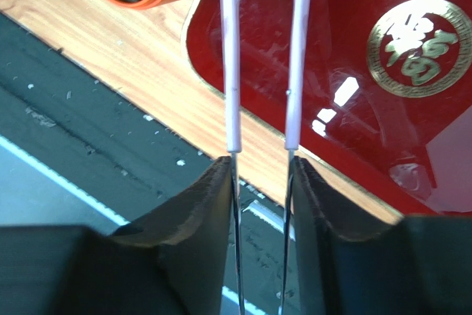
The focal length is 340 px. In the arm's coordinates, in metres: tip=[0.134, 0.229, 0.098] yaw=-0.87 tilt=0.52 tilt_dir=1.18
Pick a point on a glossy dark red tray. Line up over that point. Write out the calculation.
Glossy dark red tray: at (453, 99)
Spot straight below the gripper: (293, 98)
Gap right in the image ≈ 0.094 m
Gap up in the image ≈ 0.007 m
Image right, in the arm's axes = (cos(yaw), sin(yaw)) = (cos(-0.87), sin(-0.87)) = (0.645, -0.764)
Image up, in the arm's axes = (-sin(yaw), cos(yaw)) = (0.764, 0.645)
Move = gap right × image right + gap up × image up = 0.094 × (0.645, -0.764) + 0.007 × (0.764, 0.645) = (0.066, -0.067) m
Target = tip + move = (0.134, 0.229) + (0.066, -0.067) = (0.200, 0.162) m
Distance to move = √(0.066² + (-0.067)²) = 0.094 m
Lined up already (within 0.02 m)? 0.094 ≥ 0.02, so no
